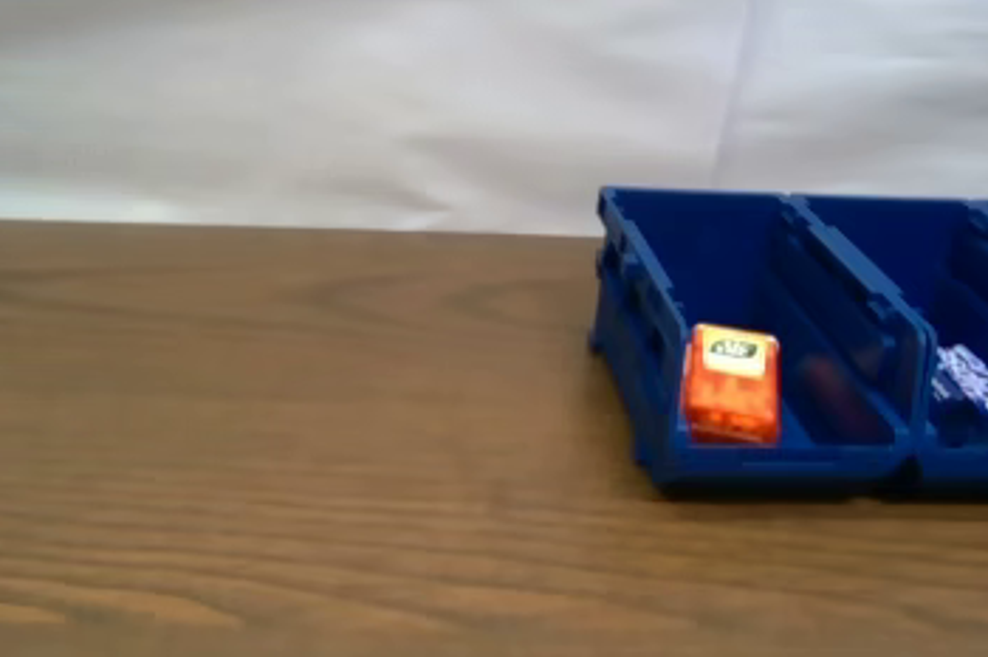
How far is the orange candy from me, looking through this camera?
Looks like 39.4 cm.
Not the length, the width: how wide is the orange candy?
It measures about 3.9 cm.
